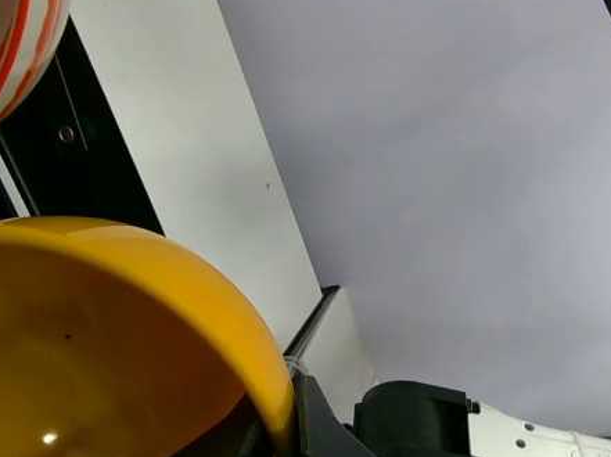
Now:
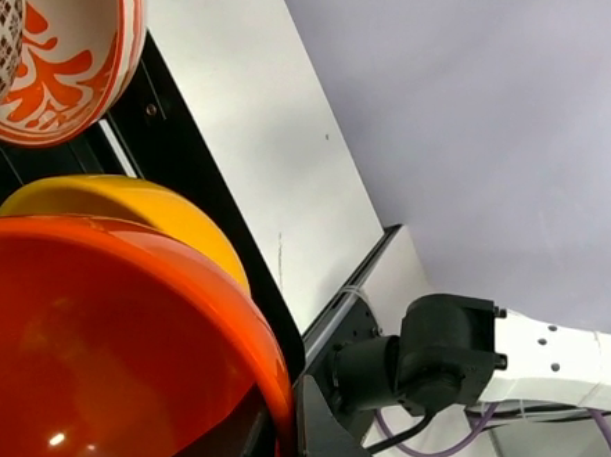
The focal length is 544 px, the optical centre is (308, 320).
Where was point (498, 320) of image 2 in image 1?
[471, 416]
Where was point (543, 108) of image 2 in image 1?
[499, 180]
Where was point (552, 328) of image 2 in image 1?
[528, 427]
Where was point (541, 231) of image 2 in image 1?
[487, 305]
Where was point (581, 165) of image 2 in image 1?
[532, 241]
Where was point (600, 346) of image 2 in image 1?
[580, 451]
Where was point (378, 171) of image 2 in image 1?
[320, 227]
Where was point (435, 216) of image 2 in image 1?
[378, 281]
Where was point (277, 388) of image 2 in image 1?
moved
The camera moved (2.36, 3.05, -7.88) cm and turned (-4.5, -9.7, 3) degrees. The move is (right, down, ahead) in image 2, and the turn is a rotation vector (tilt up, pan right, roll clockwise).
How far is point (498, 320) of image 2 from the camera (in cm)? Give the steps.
In image 1: (471, 416)
Lens distortion: small
With the camera's turn undone = (471, 416) rotated by (4.5, 9.7, -3) degrees = (580, 366)
Disparity in x = 580 - 498 = 82 px
Pixels from centre = 580 - 308 = 272 px
Depth = (focal length * move right - pixels from centre * move ahead) / disparity = (544 * 2.36 - 272 * (-7.88)) / 82 = (1283.84 - (-2143.36)) / 82 = 3427.2 / 82 = 41.8 cm
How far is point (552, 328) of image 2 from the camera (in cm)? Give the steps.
In image 1: (528, 427)
Lens distortion: small
With the camera's turn undone = (528, 427) rotated by (4.5, 9.7, -3) degrees = (645, 376)
Disparity in x = 645 - 552 = 93 px
Pixels from centre = 645 - 308 = 337 px
Depth = (focal length * move right - pixels from centre * move ahead) / disparity = (544 * 2.36 - 337 * (-7.88)) / 93 = (1283.84 - (-2655.56)) / 93 = 3939.4 / 93 = 42.4 cm
